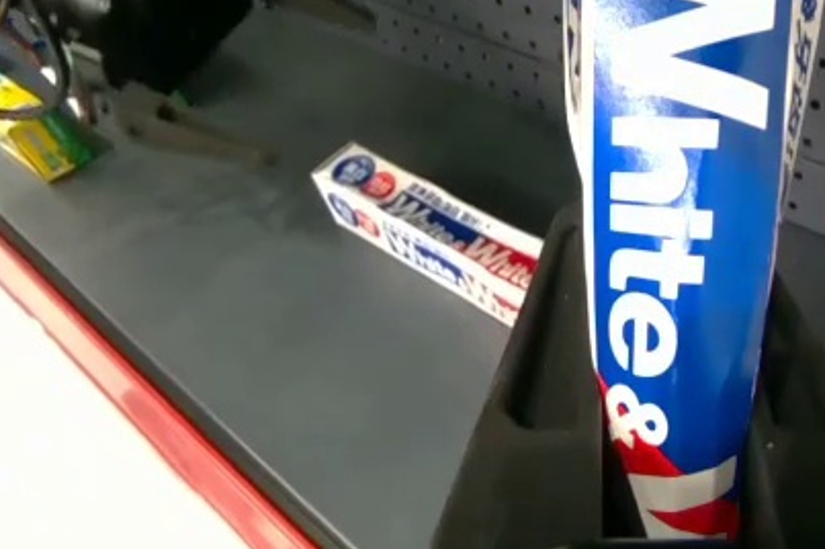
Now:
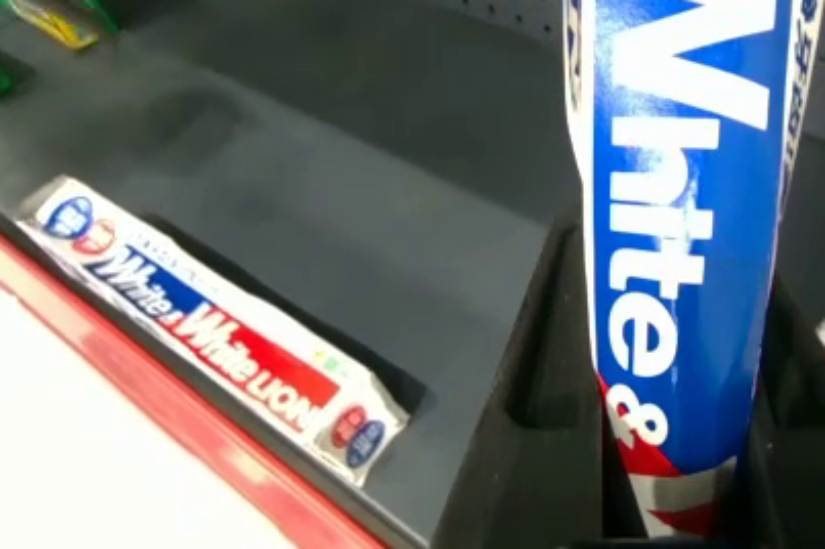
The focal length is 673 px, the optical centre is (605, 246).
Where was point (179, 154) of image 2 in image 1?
[239, 235]
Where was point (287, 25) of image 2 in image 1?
[346, 111]
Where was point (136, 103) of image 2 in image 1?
[201, 182]
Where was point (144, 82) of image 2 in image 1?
[210, 162]
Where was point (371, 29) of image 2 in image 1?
[425, 119]
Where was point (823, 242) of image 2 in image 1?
out of view
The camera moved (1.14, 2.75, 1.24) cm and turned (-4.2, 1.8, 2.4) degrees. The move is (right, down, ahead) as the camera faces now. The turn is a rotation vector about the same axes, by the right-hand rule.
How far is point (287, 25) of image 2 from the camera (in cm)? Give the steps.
Same point in image 1: (346, 111)
Lens distortion: small
Corrected for the turn = (346, 111) rotated by (4.2, -1.8, -2.4) degrees = (310, 69)
Parallax in y = 69 − 25 = 44 px
Pixels from centre = 69 − 246 = -177 px
Depth = (focal length × move down − pixels from centre × move ahead) ÷ parallax = (673 × 2.75 − (-177) × 1.24) ÷ 44 = (1850.75 − (-219.48)) ÷ 44 = 2070.23 ÷ 44 = 47.1 cm
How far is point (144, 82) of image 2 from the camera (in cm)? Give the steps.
Same point in image 1: (210, 162)
Lens distortion: small
Corrected for the turn = (210, 162) rotated by (4.2, -1.8, -2.4) degrees = (172, 127)
Parallax in y = 127 − 82 = 45 px
Pixels from centre = 127 − 246 = -119 px
Depth = (focal length × move down − pixels from centre × move ahead) ÷ parallax = (673 × 2.75 − (-119) × 1.24) ÷ 45 = (1850.75 − (-147.56)) ÷ 45 = 1998.31 ÷ 45 = 44.4 cm
